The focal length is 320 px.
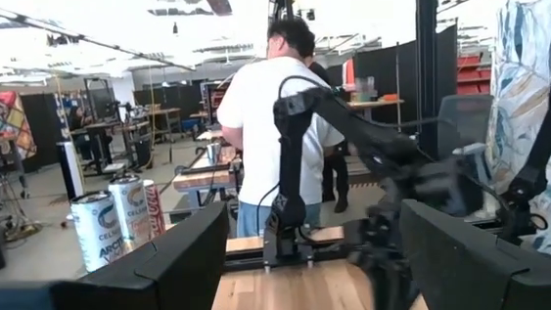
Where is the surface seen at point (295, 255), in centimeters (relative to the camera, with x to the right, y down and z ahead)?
(5.0, 25.3, 78.8)

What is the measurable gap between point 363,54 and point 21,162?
195.91 inches

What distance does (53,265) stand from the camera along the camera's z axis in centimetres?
284.2

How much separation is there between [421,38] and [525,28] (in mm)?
2103

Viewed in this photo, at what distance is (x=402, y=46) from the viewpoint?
4.15 meters

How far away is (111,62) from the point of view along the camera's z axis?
493.3 cm

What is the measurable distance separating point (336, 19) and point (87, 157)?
4.32 m

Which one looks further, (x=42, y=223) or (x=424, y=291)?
(x=42, y=223)

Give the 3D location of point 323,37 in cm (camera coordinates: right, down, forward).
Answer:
(73.4, -178.5, 483.0)

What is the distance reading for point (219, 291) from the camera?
0.71 m

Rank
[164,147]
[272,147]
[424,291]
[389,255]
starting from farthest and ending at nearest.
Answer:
[164,147], [272,147], [389,255], [424,291]

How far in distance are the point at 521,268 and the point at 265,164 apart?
3.791ft

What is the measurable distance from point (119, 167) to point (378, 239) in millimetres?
5357

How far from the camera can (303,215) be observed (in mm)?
764

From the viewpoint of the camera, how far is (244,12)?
4698 millimetres

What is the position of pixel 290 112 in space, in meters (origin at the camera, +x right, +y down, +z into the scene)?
(0.030, -0.084, 0.634)

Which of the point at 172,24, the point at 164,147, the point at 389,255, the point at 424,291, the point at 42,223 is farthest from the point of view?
the point at 164,147

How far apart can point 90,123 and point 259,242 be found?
4.92m

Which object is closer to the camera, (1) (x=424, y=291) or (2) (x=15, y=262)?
(1) (x=424, y=291)

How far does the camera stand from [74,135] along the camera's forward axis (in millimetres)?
4694

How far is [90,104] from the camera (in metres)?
4.89

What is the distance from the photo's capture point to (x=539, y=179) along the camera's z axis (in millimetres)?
755

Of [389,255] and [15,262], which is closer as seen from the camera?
[389,255]
